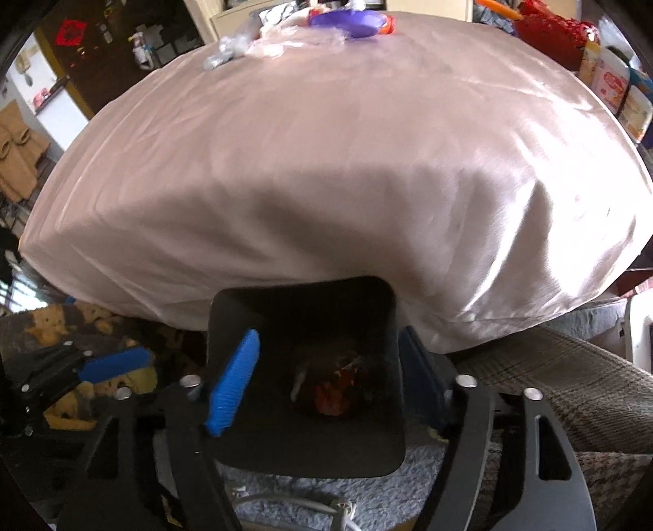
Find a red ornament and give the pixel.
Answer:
(333, 398)

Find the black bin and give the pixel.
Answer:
(302, 302)

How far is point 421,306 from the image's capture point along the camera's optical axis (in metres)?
0.217

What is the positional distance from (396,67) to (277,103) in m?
0.094

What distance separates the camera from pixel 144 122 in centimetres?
17.7

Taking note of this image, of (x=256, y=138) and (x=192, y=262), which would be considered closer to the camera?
(x=256, y=138)

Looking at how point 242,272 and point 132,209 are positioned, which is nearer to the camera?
point 132,209

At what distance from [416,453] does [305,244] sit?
1.403 feet

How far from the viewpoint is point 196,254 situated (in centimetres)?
17.5

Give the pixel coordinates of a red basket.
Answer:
(550, 32)

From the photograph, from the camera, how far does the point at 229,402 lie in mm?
83

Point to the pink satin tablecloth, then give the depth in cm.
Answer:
(326, 163), 10.2 cm

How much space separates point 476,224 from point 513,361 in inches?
7.92

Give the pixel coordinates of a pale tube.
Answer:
(297, 382)

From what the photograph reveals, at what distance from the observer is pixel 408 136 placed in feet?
0.322

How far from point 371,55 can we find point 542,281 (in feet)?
0.747

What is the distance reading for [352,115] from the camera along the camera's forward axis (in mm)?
109

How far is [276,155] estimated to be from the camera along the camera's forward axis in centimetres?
10.5

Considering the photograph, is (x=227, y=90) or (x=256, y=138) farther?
(x=227, y=90)

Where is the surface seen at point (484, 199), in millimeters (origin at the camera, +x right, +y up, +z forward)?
(76, 33, 100)

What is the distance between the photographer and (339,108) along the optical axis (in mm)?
114

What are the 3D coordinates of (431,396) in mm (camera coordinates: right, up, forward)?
(36, -43, 72)
